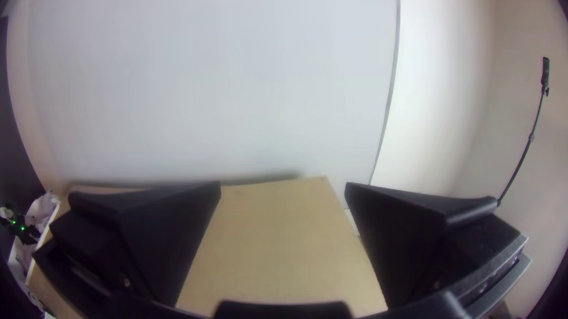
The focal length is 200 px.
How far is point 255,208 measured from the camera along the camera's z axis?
0.587 meters

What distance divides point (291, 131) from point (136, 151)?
2.108ft

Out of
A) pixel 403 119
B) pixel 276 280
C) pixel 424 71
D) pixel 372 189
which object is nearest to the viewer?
pixel 372 189

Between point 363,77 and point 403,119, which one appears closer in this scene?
point 363,77

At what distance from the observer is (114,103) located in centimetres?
56.1

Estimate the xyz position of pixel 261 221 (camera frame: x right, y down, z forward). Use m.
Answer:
(-0.065, 0.246, 0.540)

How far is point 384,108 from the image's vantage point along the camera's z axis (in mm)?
755

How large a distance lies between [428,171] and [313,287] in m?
1.070

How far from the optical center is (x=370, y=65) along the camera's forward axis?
0.655 m

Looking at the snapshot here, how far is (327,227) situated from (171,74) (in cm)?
66.7

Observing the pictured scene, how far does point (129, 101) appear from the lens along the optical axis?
57.6 centimetres

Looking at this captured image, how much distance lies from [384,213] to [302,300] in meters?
0.423

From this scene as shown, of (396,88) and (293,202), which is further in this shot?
(396,88)

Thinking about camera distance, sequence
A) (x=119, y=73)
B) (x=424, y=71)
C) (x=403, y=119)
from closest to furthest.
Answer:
(x=119, y=73), (x=424, y=71), (x=403, y=119)

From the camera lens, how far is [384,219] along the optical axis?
68 mm

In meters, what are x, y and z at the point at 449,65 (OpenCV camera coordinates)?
(0.794, -0.337, 0.690)

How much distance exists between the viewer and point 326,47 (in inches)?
23.88

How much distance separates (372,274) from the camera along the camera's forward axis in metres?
0.372

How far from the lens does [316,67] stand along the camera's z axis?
63.6 centimetres

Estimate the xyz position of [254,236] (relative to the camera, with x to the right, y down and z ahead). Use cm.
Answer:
(-8.0, 27.1, 49.6)

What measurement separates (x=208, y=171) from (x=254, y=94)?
0.365m

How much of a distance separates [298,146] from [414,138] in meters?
0.601
